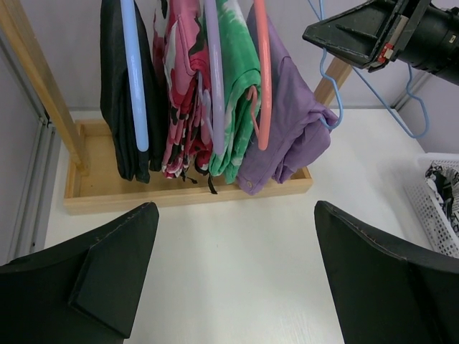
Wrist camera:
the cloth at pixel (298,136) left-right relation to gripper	Right
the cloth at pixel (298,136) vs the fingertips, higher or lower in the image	Higher
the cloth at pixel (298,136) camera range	41.5 cm
